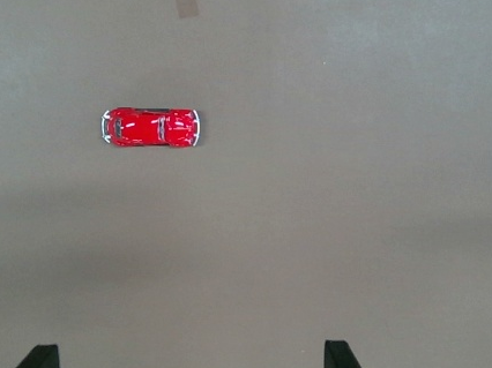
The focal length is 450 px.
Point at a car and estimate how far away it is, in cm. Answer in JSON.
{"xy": [128, 127], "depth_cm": 51.5}
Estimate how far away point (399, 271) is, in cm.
58.3
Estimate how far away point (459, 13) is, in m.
0.52
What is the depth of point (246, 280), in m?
0.58
